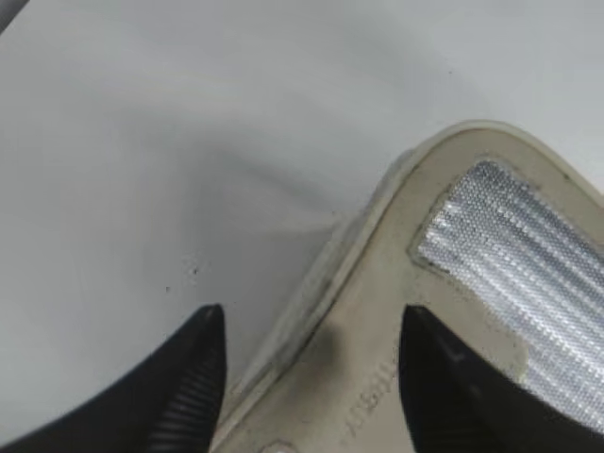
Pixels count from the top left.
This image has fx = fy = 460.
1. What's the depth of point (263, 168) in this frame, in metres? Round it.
Approximately 0.32 metres
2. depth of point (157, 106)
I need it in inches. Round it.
Approximately 13 inches
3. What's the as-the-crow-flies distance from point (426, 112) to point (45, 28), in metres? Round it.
Approximately 0.28 metres
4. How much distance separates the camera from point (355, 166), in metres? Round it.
Approximately 0.33 metres
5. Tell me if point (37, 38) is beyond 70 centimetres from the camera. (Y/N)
N
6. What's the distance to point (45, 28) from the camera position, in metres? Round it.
Approximately 0.34 metres
